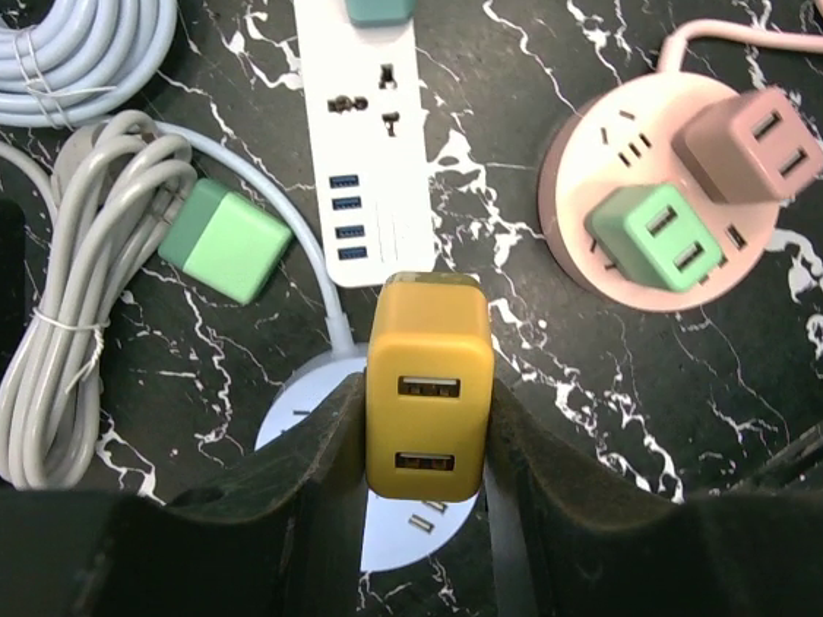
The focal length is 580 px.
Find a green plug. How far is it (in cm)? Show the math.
Position in the image: (224, 249)
Edge pixels: (180, 213), (273, 269)
Span in the image = sqrt((273 - 180)^2 + (269 - 213)^2) = 109 px
Physical span: about 4.6 cm
Depth = focal length * physical span / span in the image = 580 * 4.6 / 109 = 24.5 cm
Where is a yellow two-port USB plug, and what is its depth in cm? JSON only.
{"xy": [427, 391], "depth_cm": 11.6}
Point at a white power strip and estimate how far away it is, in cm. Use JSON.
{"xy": [361, 114], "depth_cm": 24.3}
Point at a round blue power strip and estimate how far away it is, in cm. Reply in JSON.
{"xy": [307, 405], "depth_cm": 11.3}
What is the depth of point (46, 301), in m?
0.24
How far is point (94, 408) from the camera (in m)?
0.27
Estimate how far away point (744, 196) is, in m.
0.23
